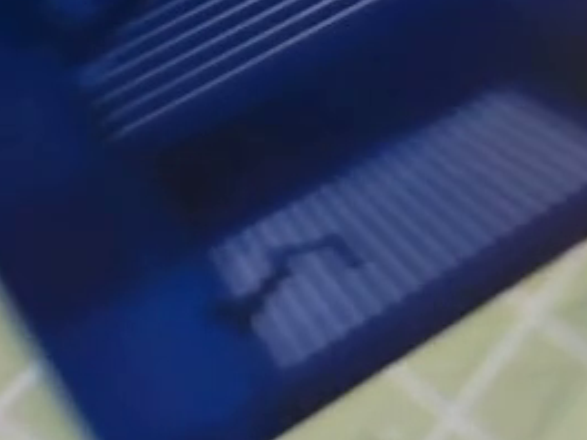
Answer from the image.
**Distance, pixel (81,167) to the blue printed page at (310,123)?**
around 6.7 cm

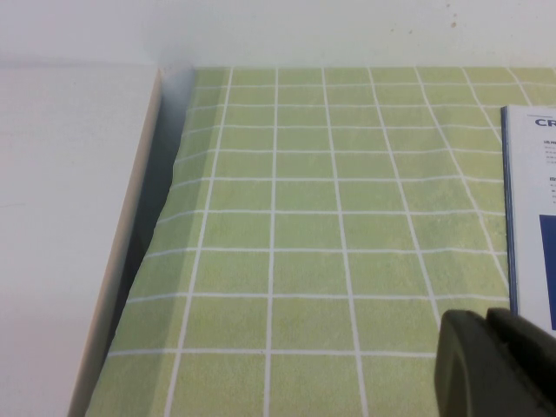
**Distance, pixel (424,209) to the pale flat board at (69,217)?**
around 27.3 cm

